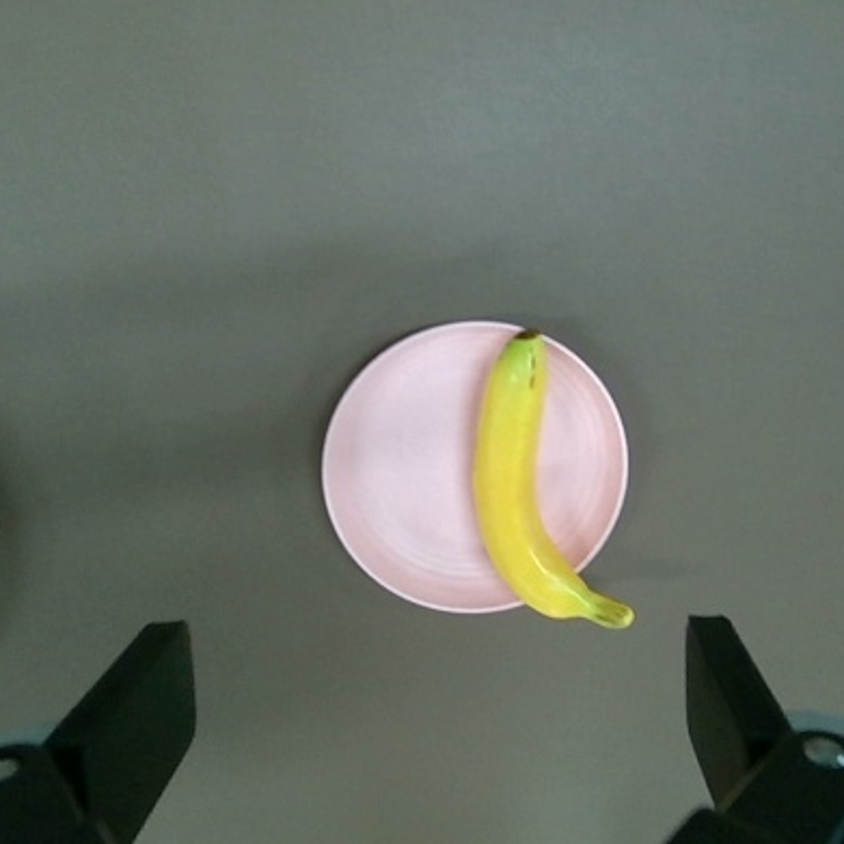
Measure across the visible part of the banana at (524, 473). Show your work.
Actual span ≈ 16.6 cm
Endpoints: (491, 371), (571, 615)
Span in the image = √((571 - 491)² + (615 - 371)²) = 257 px
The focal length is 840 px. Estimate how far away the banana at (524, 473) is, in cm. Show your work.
Depth = focal length · actual span / span in the image = 840 · 16.6 / 257 = 54.3 cm
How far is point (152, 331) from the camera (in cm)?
53.0
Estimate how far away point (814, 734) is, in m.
0.109
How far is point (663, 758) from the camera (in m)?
0.616
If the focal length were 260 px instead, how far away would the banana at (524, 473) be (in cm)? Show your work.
Depth = focal length · actual span / span in the image = 260 · 16.6 / 257 = 16.8 cm
